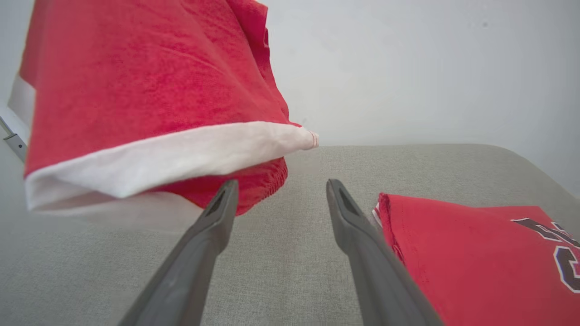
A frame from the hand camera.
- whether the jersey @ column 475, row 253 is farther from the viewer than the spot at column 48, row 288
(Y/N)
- N.
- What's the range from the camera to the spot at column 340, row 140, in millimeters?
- Roughly 608 mm.
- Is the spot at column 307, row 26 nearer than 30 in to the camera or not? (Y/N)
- Y.
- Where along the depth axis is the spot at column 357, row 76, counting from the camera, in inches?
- 20.2 in from the camera.
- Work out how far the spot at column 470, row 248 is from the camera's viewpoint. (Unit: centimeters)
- The camera is 20.4 cm from the spot at column 470, row 248.
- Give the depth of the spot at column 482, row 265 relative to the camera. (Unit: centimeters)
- Somewhere near 19.2 cm.
